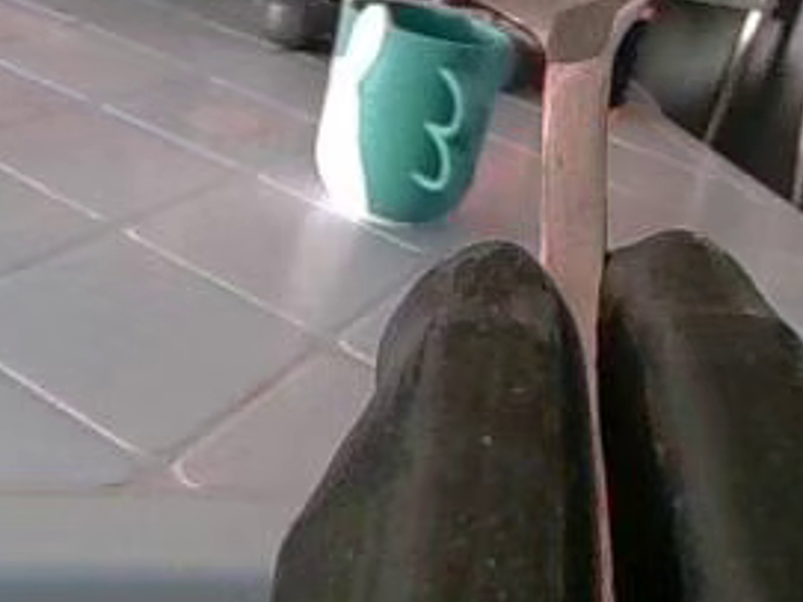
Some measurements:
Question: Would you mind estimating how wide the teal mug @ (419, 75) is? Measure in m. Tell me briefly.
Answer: The teal mug @ (419, 75) measures 0.077 m across.

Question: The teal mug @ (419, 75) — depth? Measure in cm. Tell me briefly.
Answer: The distance from the camera to the teal mug @ (419, 75) is 53.5 cm.

